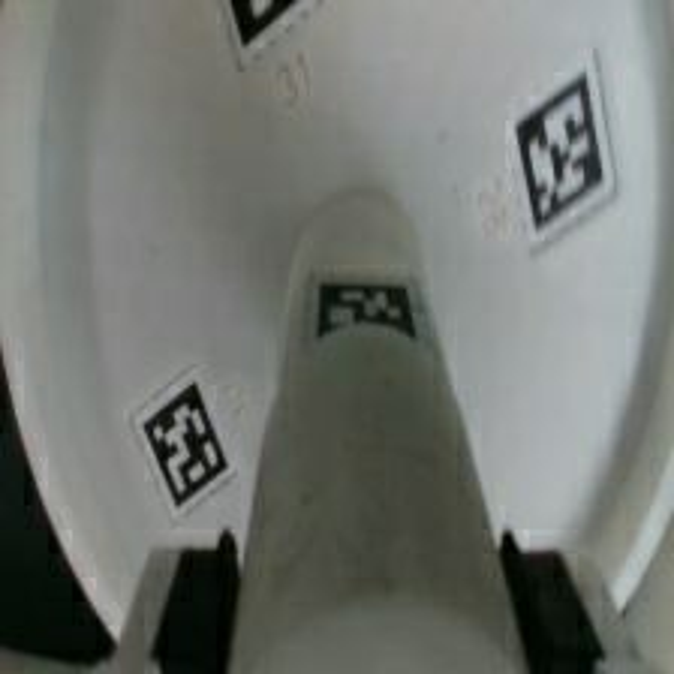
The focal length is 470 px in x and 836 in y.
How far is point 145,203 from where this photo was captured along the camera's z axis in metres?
0.138

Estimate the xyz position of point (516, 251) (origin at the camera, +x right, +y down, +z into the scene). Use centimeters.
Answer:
(5.1, -1.3, 14.0)

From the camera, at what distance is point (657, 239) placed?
137mm

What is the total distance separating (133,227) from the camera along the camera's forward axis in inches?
5.51

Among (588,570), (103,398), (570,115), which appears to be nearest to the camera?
(588,570)

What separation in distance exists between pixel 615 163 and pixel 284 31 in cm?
9.4

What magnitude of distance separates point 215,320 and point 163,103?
0.038 metres

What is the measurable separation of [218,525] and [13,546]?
2.93 inches

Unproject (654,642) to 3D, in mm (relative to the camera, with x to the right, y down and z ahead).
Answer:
(102, 57, 156)

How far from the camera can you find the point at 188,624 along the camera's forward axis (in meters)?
0.080

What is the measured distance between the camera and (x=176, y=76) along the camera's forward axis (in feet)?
0.429

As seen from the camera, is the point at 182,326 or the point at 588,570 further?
the point at 182,326

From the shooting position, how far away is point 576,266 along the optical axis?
140 mm

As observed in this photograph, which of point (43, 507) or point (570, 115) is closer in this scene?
point (570, 115)

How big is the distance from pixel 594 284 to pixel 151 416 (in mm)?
138

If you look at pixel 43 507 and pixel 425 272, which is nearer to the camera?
pixel 425 272

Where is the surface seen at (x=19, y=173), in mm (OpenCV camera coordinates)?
(-87, -24, 129)

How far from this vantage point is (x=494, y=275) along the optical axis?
0.141 m

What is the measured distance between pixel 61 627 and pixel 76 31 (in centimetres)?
12.1

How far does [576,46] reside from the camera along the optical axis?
0.417 ft

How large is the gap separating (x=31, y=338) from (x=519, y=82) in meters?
0.143

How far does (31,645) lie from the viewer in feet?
0.583

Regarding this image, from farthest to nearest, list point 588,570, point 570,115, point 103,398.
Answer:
point 103,398 > point 570,115 > point 588,570
